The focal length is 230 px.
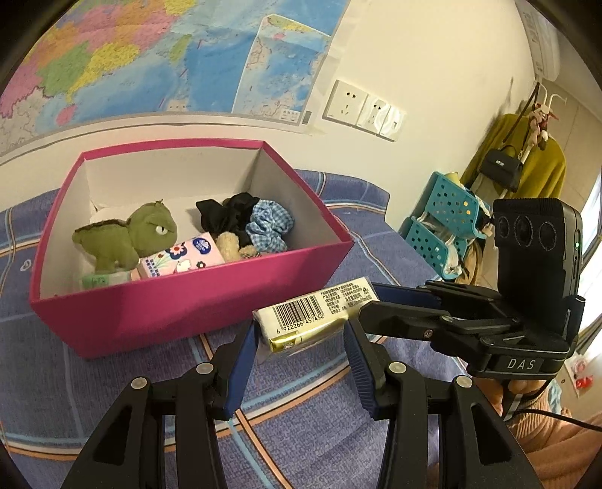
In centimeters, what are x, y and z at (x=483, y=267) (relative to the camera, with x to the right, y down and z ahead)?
(107.7, 2.8, 106.5)

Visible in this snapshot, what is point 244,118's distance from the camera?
12.49 inches

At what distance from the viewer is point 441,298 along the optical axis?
0.494 feet

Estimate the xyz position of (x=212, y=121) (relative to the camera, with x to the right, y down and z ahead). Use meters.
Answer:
(-0.139, -0.221, 0.294)

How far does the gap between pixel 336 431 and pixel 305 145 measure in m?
0.462

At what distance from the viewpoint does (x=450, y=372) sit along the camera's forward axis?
0.267 m

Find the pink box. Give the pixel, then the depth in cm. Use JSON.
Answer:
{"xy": [196, 305], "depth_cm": 16.9}

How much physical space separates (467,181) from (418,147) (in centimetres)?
56.9

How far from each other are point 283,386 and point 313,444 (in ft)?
0.216

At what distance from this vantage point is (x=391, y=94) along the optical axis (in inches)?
15.50

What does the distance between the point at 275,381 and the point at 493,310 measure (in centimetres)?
20.2

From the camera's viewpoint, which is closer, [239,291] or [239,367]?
[239,367]

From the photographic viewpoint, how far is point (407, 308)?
0.110 m

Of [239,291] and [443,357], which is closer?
[239,291]

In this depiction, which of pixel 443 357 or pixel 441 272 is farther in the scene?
pixel 441 272

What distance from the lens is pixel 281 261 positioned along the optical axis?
0.610 ft

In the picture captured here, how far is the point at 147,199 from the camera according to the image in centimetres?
29.8

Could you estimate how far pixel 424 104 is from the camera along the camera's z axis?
45.3cm
